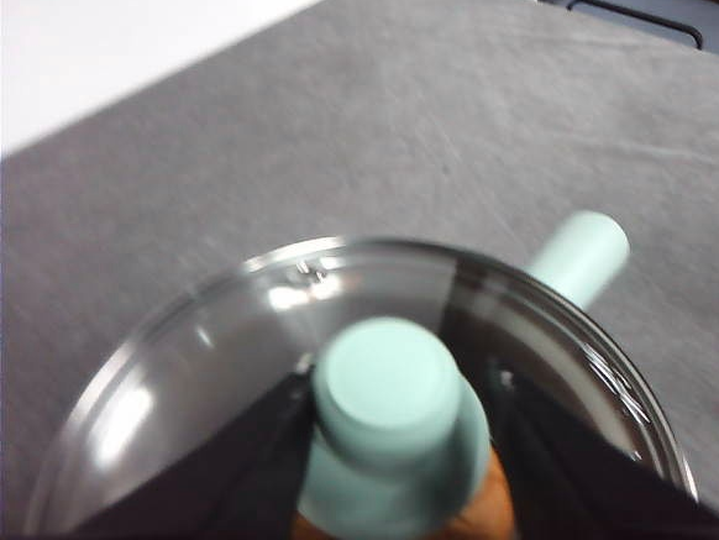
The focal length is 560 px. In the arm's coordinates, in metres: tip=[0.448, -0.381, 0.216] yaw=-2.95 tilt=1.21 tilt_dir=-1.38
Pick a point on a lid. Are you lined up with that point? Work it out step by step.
Lid: pixel (204, 357)
Where the gripper would land if lowered vertically: (409, 378)
Error right in the picture ≈ -0.063 m
Error up in the picture ≈ 0.037 m
Picture right, in the arm's axes = (cos(yaw), sin(yaw)) = (cos(-2.95), sin(-2.95)) = (-0.982, -0.190)
Picture up, in the arm's axes = (-sin(yaw), cos(yaw)) = (0.190, -0.982)
Move = error right · picture right + error up · picture up = -0.063 · (-0.982, -0.190) + 0.037 · (0.190, -0.982) = (0.069, -0.024) m
Goal = tip + move = (0.448, -0.381) + (0.069, -0.024) = (0.517, -0.405) m
Distance to move = √(0.069² + (-0.024)²) = 0.073 m
Lined up (within 0.02 m)? 0.073 ≥ 0.02, so no
